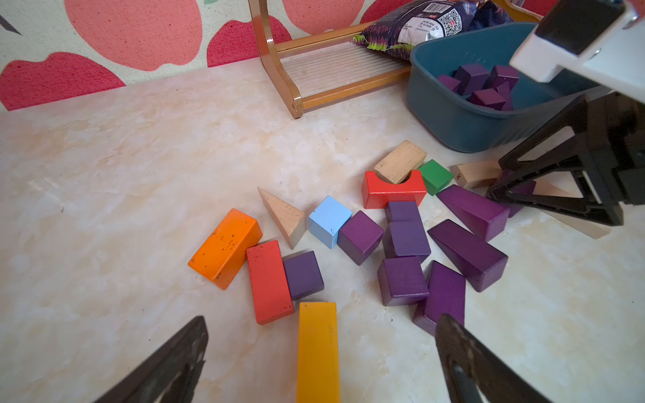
Does nudging the purple brick at <480, 262> on its right side, as the camera sees it, move it closer or farther, relative to the yellow block at <319, 372>?

closer

Answer false or true: the yellow block at <319, 372> is to the right of the purple brick at <480, 262>.

false

To slip past the teal storage bin at <471, 128> without contact, should the gripper travel along the right or left part of the frame?

left

To slide the teal storage bin at <471, 128> away from the centre of the photo, which side of it should I push, left or right?

left

